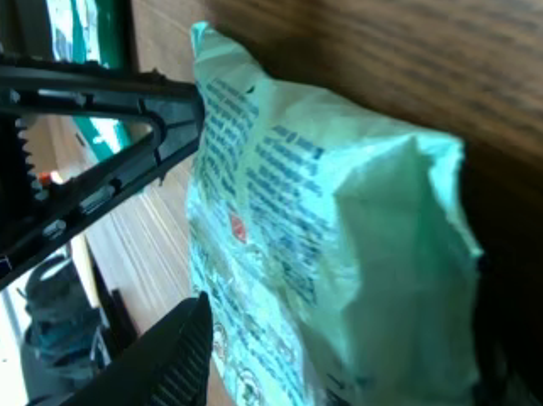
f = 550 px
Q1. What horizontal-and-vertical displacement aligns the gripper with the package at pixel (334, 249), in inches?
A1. Right: 0.0 inches / up: 0.8 inches.

